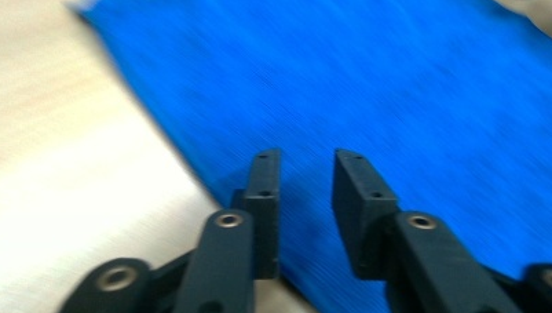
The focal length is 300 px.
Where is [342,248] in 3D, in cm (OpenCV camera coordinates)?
(3.1, 4.4, 14.1)

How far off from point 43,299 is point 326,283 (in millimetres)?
110

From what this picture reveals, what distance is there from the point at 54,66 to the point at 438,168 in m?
0.216

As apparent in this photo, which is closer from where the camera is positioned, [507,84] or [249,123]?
[249,123]

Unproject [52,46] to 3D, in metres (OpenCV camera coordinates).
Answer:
(-0.122, -0.060, 0.163)

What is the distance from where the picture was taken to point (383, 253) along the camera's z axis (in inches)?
3.12

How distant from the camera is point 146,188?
5.40 inches

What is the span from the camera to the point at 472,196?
0.163m

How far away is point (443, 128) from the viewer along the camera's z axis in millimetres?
181

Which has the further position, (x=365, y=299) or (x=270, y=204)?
(x=365, y=299)

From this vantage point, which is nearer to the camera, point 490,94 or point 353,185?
point 353,185

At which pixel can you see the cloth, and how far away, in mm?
(370,80), 191 mm

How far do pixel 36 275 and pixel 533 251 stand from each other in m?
0.224

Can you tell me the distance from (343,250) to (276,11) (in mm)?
158

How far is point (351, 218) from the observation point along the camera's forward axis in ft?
0.277

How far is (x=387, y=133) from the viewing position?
174mm

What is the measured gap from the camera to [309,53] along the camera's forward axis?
19.2 cm

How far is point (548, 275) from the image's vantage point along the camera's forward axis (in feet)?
0.195
